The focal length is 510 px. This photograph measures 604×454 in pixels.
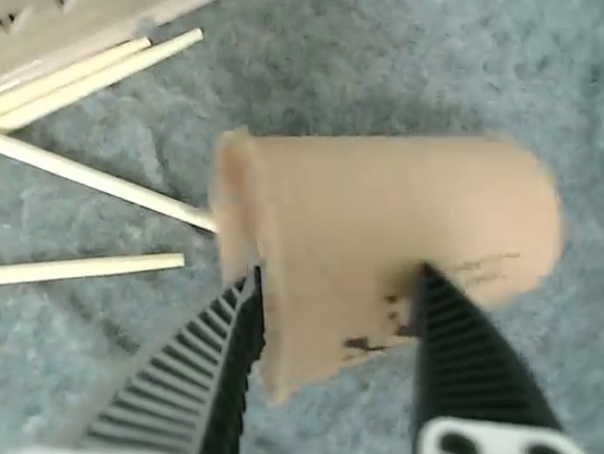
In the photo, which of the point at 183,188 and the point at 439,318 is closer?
the point at 439,318

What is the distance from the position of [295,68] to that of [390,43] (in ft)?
0.10

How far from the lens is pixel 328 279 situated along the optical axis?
13.1cm

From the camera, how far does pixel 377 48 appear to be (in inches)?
6.08

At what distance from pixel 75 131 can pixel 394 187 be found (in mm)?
93

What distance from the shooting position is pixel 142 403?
90mm

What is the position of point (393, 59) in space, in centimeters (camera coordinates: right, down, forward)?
(2.8, -5.1, 15.5)

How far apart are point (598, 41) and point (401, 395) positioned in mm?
129

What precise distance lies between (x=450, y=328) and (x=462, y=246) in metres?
0.04

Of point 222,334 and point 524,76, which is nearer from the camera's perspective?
point 222,334

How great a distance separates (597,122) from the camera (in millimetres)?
165

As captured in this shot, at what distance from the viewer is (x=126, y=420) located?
0.09 m

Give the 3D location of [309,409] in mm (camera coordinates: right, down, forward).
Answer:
(3, 59, 170)

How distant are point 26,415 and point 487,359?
0.14 metres

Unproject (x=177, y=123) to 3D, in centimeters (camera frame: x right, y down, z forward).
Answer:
(-3.7, -3.0, 15.2)

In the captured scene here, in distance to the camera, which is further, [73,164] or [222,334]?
[73,164]

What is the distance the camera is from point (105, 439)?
8.2 cm

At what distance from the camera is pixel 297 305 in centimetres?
12.6

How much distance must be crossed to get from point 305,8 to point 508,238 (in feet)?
0.30

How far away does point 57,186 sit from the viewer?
152mm

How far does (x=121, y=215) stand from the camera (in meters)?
0.15
